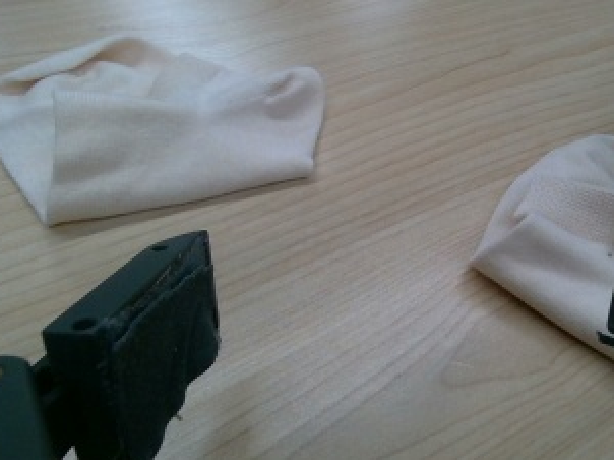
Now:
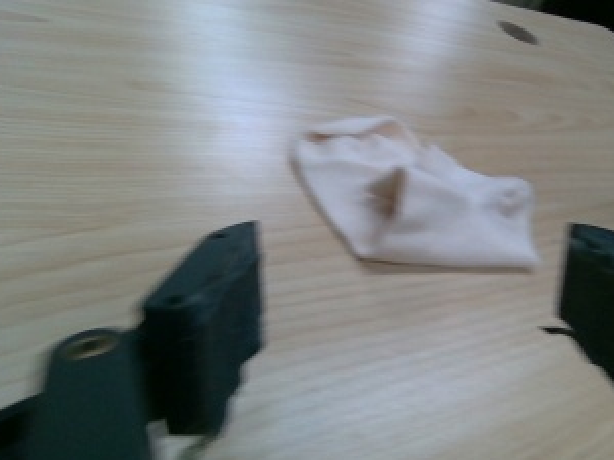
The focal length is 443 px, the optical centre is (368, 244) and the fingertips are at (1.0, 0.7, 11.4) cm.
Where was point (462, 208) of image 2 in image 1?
[182, 126]
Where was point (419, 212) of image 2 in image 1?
[95, 148]
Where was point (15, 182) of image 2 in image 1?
out of view
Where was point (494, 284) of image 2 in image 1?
[251, 209]
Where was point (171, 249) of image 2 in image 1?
out of view
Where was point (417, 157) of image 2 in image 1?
[158, 76]
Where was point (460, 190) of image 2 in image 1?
[186, 103]
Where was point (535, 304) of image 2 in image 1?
[309, 220]
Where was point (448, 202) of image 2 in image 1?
[154, 123]
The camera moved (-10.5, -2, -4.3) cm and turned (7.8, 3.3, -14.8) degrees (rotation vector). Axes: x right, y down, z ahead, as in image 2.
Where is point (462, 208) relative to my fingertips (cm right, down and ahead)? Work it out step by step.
Same point in image 1: (182, 126)
Lens distortion: small
Without the rotation = (182, 126) rotated by (-7.8, -3.3, 14.8) degrees = (187, 140)
Parallax in x = 187 - 462 = -275 px
Pixels from centre = 187 - 368 = -181 px
Depth = (focal length · move right - pixels from centre · move ahead) / parallax = (443 · (-10.5) - (-181) · (-4.3)) / (-275) = (-4651.5 - 778.3) / (-275) = -5429.8 / (-275) = 19.7 cm
Right of the camera = (x - centre x) · depth / focal length = (462 - 368) · 19.7 / 443 = 4.2 cm
Down from the camera = (y - centre y) · depth / focal length = (208 - 244) · 19.7 / 443 = -1.6 cm
Offset = (right, down, depth) - fingertips = (4.2, -1.6, 19.7) - (1.0, 0.7, 11.4) = (3.2, -2.3, 8.3) cm
If I closed now, would that point be between the fingertips? no
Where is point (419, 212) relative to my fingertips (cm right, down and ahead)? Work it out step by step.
Same point in image 1: (95, 148)
Lens distortion: small
Without the rotation = (95, 148) rotated by (-7.8, -3.3, 14.8) degrees = (94, 137)
Parallax in x = 94 - 419 = -325 px
Pixels from centre = 94 - 368 = -274 px
Depth = (focal length · move right - pixels from centre · move ahead) / parallax = (443 · (-10.5) - (-274) · (-4.3)) / (-325) = (-4651.5 - 1178.2) / (-325) = -5829.7 / (-325) = 17.9 cm
Right of the camera = (x - centre x) · depth / focal length = (419 - 368) · 17.9 / 443 = 2.1 cm
Down from the camera = (y - centre y) · depth / focal length = (212 - 244) · 17.9 / 443 = -1.3 cm
Offset = (right, down, depth) - fingertips = (2.1, -1.3, 17.9) - (1.0, 0.7, 11.4) = (1.1, -2.0, 6.5) cm
If I closed now, would that point be between the fingertips? no
